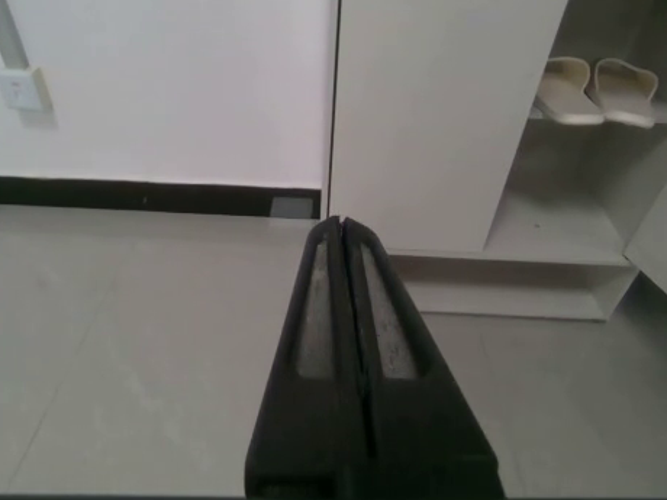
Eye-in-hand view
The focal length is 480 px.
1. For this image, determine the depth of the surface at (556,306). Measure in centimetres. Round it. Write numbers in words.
Eighty-five centimetres.
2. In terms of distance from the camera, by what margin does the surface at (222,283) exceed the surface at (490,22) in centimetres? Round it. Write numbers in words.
Thirty-four centimetres.
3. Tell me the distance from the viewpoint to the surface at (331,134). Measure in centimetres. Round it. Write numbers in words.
Sixty centimetres.
